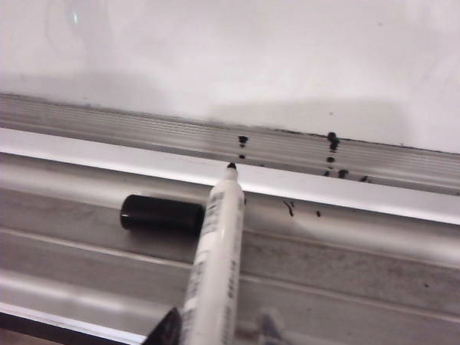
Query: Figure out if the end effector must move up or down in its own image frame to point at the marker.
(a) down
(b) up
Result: (b) up
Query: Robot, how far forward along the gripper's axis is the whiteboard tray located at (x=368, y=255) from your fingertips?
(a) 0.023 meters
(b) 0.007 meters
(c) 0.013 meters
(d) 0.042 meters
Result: (d) 0.042 meters
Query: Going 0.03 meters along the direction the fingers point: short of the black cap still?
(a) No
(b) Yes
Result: (b) Yes
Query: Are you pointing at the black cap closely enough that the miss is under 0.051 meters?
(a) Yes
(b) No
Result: (a) Yes
